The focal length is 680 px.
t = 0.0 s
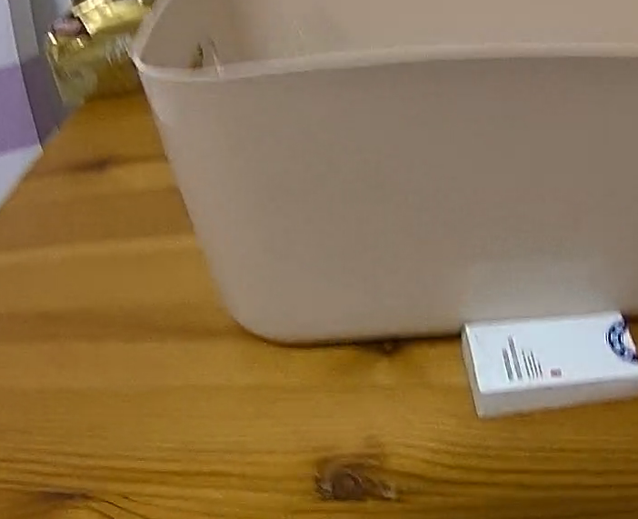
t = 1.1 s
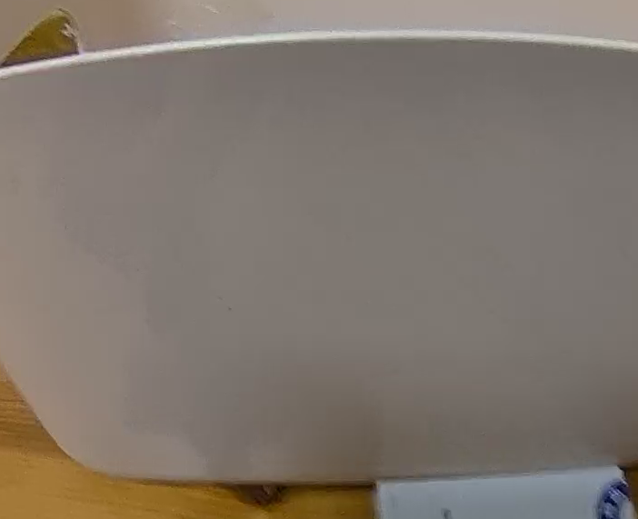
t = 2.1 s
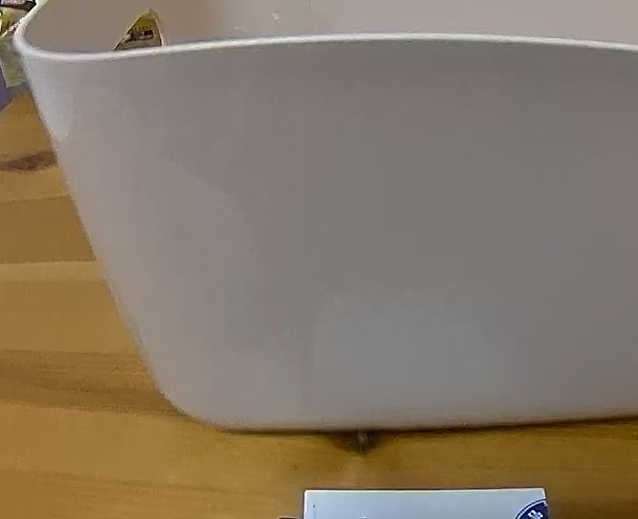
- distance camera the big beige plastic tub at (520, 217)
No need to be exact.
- Approximately 0.12 m
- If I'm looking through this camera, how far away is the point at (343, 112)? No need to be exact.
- Approximately 0.11 m
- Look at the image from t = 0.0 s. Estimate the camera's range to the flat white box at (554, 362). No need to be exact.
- Approximately 0.22 m
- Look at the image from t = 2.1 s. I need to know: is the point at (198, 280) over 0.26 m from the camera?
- No
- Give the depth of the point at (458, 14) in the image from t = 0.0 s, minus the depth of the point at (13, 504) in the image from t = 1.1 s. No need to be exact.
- 0.19 m
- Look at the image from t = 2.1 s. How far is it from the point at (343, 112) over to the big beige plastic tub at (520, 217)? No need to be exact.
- Approximately 0.04 m
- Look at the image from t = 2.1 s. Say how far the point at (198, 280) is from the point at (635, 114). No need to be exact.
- Approximately 0.09 m
